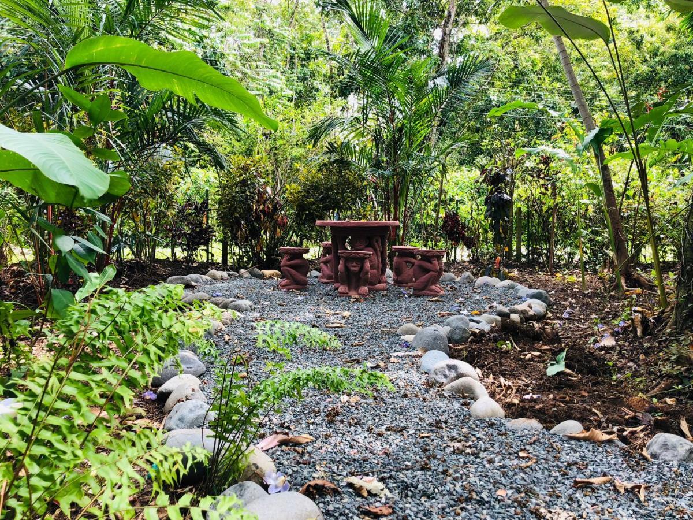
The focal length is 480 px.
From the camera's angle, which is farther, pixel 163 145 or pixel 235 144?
pixel 235 144

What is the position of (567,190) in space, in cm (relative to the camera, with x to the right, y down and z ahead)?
(264, -83, 576)

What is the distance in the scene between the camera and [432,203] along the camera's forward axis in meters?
7.63

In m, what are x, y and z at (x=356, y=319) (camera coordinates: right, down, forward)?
(0.08, 0.48, 3.89)

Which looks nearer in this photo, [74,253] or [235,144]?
[74,253]

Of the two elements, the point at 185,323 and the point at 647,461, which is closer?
the point at 185,323

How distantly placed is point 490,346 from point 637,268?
342 cm

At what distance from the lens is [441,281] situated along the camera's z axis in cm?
583

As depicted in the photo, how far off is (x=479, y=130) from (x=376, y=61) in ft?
17.6

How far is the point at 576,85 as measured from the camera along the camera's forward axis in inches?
156

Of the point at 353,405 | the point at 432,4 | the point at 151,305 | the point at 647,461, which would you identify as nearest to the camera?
the point at 151,305

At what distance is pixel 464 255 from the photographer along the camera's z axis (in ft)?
28.8

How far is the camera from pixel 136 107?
3996mm

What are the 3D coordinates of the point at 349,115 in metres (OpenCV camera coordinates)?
(0.04, -1.90, 6.34)

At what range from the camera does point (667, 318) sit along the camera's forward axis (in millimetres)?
2723

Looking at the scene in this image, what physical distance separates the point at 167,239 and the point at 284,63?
7.71 metres

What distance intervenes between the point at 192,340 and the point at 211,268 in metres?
5.46

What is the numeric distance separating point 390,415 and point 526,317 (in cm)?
228

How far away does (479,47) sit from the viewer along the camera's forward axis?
33.5 feet

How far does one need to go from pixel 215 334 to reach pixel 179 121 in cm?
217

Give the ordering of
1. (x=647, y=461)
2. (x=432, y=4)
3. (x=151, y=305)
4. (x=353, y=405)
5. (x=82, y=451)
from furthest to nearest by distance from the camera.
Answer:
(x=432, y=4) → (x=353, y=405) → (x=647, y=461) → (x=151, y=305) → (x=82, y=451)

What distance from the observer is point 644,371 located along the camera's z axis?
95.3 inches

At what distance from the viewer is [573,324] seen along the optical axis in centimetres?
367
